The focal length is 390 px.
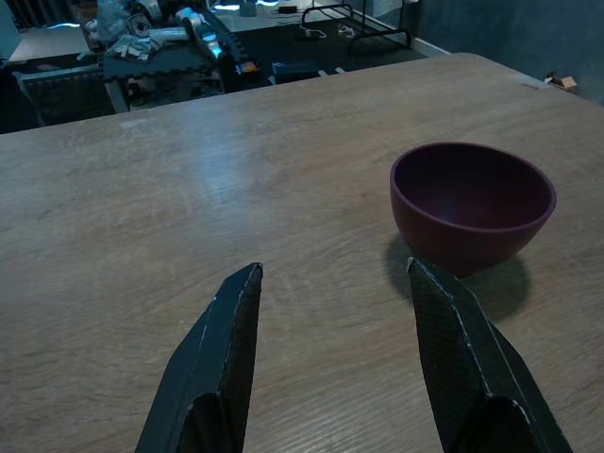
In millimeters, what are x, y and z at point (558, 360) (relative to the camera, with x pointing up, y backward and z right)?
(-73, -210, 136)

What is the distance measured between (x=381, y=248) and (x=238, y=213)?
0.118 metres

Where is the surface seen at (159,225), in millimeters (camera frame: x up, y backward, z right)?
(1, -310, -118)

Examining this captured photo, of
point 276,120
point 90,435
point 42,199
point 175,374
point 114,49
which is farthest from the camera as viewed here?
point 114,49

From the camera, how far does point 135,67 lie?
4.648 ft

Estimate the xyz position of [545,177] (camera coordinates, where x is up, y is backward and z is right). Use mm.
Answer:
(30, -241, 148)

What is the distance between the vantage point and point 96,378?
21.4 centimetres

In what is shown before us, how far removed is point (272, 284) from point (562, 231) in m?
0.216

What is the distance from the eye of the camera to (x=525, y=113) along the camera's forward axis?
0.431m

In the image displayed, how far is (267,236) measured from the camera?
0.966 ft

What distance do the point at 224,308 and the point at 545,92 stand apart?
1.741 ft

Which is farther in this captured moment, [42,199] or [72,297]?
[42,199]

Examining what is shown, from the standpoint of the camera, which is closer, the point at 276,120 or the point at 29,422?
the point at 29,422

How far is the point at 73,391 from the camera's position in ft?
0.687

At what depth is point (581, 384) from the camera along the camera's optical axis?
200 mm

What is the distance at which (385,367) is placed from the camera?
21.2cm

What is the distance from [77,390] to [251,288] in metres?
0.178

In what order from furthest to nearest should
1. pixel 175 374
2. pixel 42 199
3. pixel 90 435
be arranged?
pixel 42 199
pixel 90 435
pixel 175 374

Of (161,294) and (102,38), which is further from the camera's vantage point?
(102,38)

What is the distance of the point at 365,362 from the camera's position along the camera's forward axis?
21.5cm

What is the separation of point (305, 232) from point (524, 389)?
0.768 feet

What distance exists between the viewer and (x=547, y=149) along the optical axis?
0.373 metres

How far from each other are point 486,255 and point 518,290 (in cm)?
4.7
